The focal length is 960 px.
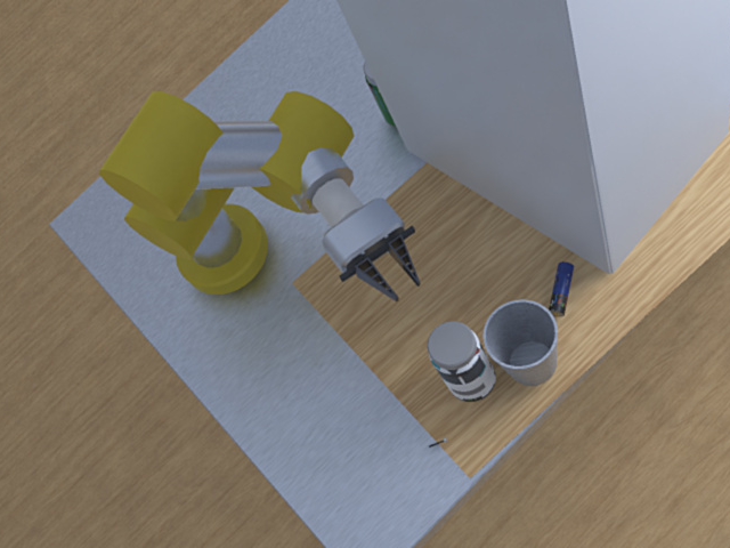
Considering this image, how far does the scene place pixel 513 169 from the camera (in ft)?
3.87

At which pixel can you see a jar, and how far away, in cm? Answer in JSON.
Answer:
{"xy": [461, 361], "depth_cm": 111.0}

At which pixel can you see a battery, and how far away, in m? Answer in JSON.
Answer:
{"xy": [561, 289], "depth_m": 1.231}

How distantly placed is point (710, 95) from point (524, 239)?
0.30m

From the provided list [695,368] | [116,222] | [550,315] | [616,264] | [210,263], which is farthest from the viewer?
[695,368]

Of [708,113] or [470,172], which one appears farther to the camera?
[470,172]

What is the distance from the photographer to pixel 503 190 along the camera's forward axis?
4.155 ft

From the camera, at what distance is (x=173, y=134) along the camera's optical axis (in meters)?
1.10

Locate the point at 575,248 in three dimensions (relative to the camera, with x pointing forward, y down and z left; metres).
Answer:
(1.253, -0.034, -0.275)

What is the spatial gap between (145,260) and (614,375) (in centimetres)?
98.9

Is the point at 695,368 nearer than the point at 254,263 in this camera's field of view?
No

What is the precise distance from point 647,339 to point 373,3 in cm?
113.6

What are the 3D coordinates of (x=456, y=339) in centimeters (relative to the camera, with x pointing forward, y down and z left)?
(112.4, 7.7, -10.8)

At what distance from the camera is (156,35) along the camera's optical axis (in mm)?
2775

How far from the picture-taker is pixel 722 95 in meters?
1.19

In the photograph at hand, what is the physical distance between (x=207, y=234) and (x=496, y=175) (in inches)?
15.94

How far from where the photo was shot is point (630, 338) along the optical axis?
1965 mm

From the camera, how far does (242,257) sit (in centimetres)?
138.6

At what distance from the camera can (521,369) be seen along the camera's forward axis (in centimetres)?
112.0

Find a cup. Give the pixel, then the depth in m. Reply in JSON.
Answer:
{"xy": [522, 340], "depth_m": 1.227}
